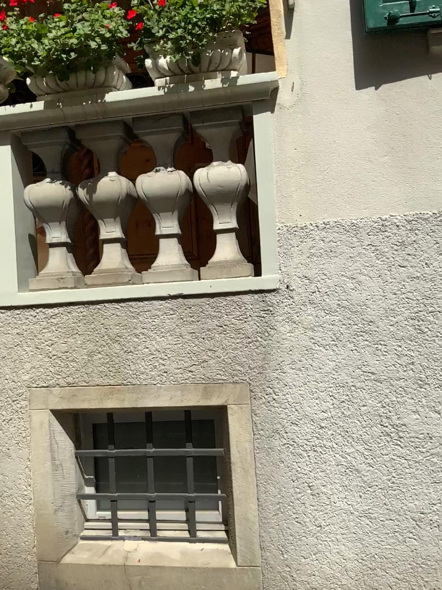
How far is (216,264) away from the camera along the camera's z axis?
8.09 ft

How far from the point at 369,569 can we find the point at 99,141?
2233 millimetres

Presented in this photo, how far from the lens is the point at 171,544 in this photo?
244 cm

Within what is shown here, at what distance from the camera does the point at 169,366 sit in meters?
2.38

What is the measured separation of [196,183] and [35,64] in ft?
2.96

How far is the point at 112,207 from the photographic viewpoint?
2439mm

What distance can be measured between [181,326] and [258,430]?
0.57 meters

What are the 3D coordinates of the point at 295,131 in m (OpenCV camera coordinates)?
(0.32, -0.71, 2.30)

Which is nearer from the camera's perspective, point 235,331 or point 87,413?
point 235,331

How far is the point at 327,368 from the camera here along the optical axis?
2260mm

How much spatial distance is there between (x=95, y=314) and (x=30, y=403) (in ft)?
1.70

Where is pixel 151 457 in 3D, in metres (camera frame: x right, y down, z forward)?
(-0.34, 0.79, 2.57)

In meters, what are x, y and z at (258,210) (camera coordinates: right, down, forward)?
(0.16, -0.37, 2.34)

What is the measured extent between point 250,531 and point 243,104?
187 cm

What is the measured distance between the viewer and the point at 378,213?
2237 millimetres

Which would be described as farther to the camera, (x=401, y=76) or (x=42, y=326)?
(x=42, y=326)

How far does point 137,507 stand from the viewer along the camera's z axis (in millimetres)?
2580

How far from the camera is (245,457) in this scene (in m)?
2.30

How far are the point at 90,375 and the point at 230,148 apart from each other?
4.06 ft

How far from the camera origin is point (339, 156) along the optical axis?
2271 millimetres

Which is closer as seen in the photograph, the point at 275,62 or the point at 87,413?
the point at 275,62
